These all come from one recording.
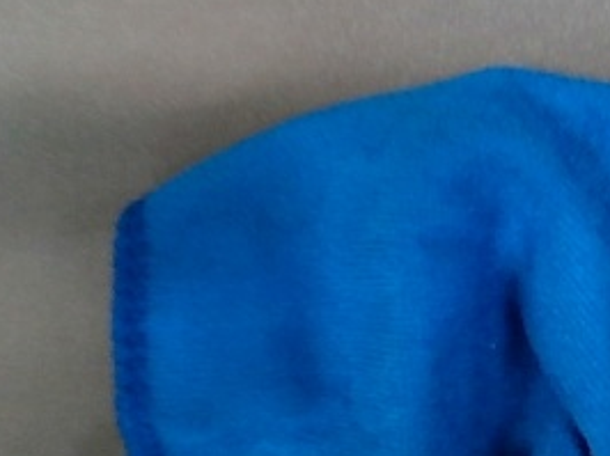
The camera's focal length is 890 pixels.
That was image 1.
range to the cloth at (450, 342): 14 centimeters
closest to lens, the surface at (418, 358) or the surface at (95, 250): the surface at (418, 358)
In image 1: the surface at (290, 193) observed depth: 14 centimeters
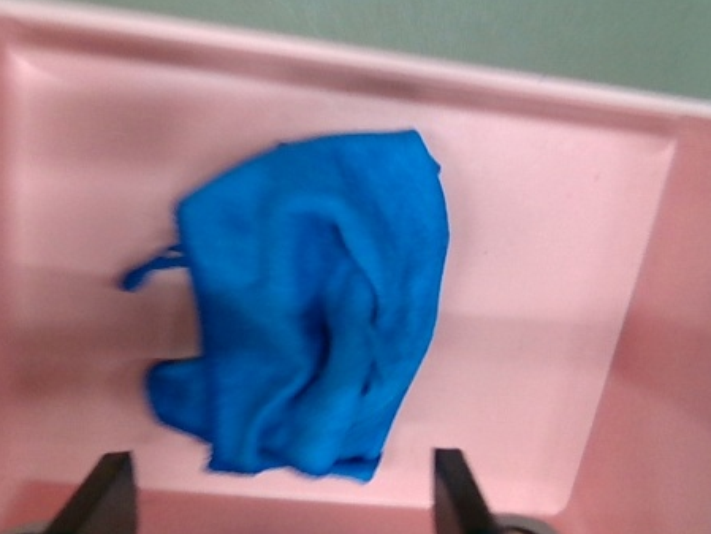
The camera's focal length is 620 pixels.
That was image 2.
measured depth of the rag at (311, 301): 27 centimeters
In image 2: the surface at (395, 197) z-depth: 26 centimeters
